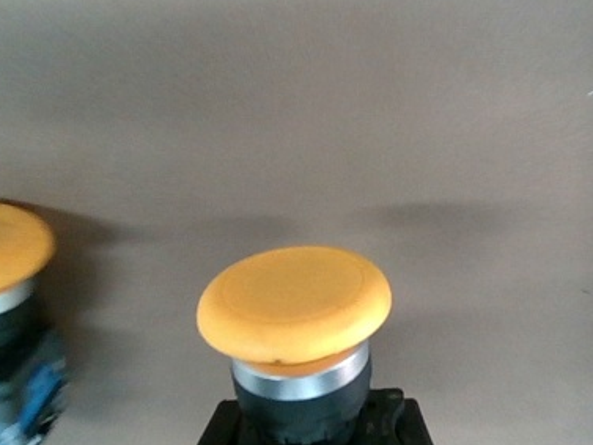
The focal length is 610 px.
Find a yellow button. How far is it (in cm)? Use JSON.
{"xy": [296, 305], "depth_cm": 12.1}
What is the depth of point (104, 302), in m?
0.188
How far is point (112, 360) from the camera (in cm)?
19.8
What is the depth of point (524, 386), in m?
0.199
